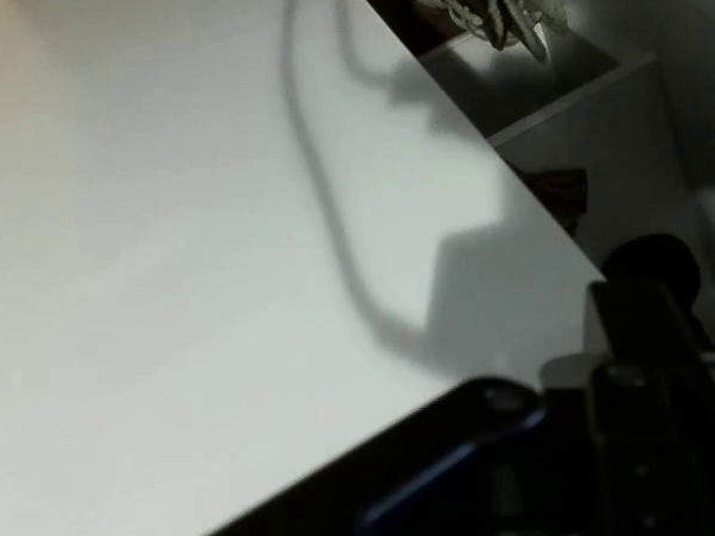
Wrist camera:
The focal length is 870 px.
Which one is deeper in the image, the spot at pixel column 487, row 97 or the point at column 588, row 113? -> The spot at pixel column 487, row 97
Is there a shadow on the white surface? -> Yes, there are shadows on the white surface.
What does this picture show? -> A mostly bare white surface with shadows across it, dark gripper parts at the bottom right, and a dim area with a few indistinct items beyond the surface's edge.
